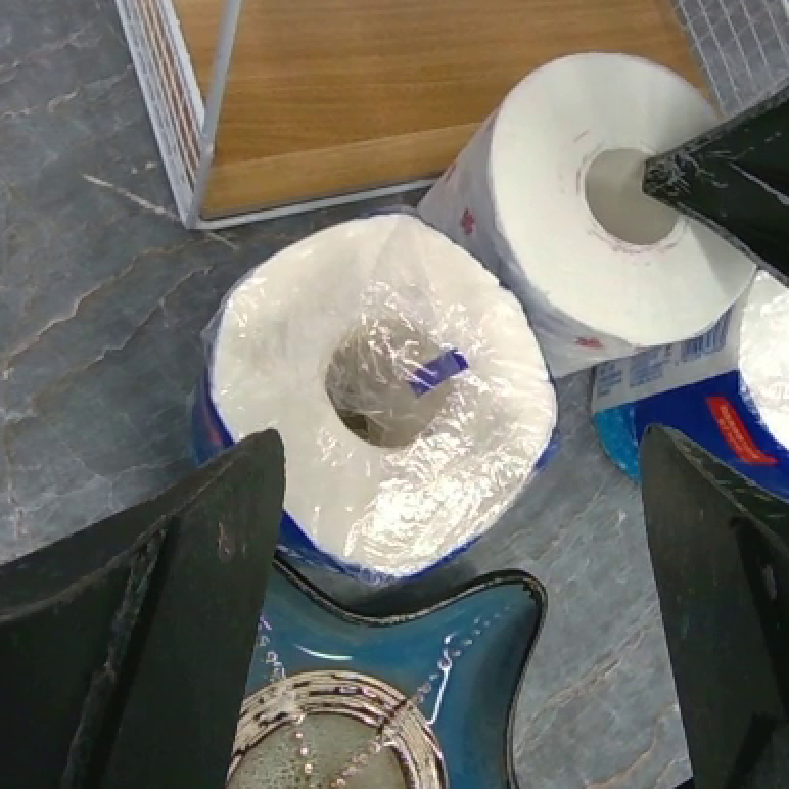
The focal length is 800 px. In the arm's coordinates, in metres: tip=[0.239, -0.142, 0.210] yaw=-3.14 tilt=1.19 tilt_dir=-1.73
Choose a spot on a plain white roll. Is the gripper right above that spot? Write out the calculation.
Plain white roll: at (614, 276)
Spot straight below the gripper: (351, 492)
Offset right in the image ≈ 0.089 m
Offset up in the image ≈ 0.076 m
Image right, in the arm's axes = (cos(yaw), sin(yaw)) = (cos(-3.14), sin(-3.14)) = (-1.000, -0.002)
Image up, in the arm's axes = (-sin(yaw), cos(yaw)) = (0.002, -1.000)
Move = offset right * image right + offset up * image up = 0.089 * (-1.000, -0.002) + 0.076 * (0.002, -1.000) = (-0.089, -0.076) m
New position = tip + move = (0.239, -0.142) + (-0.089, -0.076) = (0.150, -0.218) m
Length of the move = sqrt((-0.089)^2 + (-0.076)^2) = 0.117 m
Lined up (within 0.02 m)? 0.117 >= 0.02, so no
